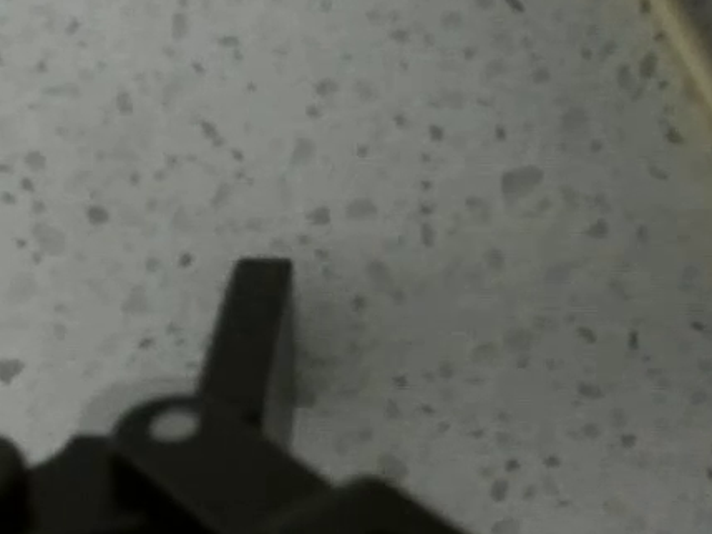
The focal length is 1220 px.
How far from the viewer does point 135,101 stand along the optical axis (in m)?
0.157

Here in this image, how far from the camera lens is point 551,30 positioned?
16.5cm

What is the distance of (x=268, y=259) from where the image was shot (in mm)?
152

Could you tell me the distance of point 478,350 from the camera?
0.166 meters

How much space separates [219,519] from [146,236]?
6.4 centimetres

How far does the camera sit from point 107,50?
0.514ft

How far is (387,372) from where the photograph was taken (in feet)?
0.539

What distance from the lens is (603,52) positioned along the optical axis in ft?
0.545

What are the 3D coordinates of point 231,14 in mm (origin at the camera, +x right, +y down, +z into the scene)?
(-16, -33, 159)

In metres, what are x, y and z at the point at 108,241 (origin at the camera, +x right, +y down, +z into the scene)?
(-0.032, -0.003, 0.158)

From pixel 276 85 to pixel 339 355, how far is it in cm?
3.7

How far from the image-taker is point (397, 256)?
164mm

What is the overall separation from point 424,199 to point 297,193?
1.7 centimetres

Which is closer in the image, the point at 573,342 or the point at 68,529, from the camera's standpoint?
the point at 68,529

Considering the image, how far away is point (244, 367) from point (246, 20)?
0.052 meters

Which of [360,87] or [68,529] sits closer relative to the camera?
[68,529]

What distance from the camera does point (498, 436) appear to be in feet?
0.548

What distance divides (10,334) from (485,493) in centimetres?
6.6

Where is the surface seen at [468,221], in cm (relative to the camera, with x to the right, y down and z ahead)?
(1.5, -0.6, 16.5)

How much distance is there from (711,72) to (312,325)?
0.212 ft
